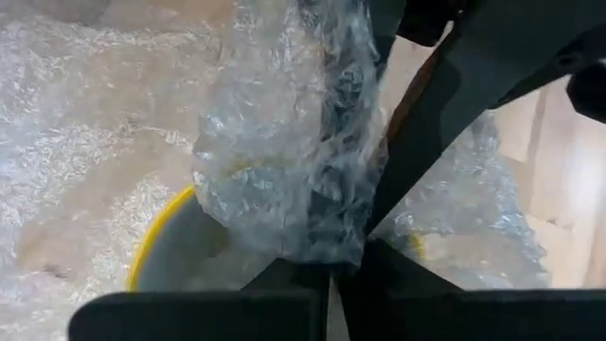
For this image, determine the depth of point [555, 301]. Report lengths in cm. around 3.4 centimetres
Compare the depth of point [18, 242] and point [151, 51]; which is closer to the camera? point [18, 242]
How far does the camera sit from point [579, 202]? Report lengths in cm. around 23.9 centimetres
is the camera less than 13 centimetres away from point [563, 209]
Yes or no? no
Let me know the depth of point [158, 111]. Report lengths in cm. around 20.7 centimetres
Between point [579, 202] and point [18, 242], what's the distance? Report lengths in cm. around 39.2 centimetres
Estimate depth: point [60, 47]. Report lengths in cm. around 20.6 centimetres
